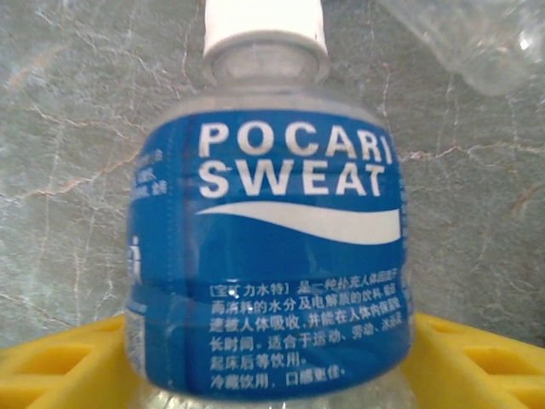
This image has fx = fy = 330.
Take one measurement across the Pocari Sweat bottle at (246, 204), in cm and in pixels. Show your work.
Real size ≈ 5.7 cm
Endpoints: (130, 204), (404, 204)
Apparent size = 404 - 130 = 274 px
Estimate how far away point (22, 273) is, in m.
0.116
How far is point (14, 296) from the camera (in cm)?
11.6
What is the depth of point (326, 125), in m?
0.061
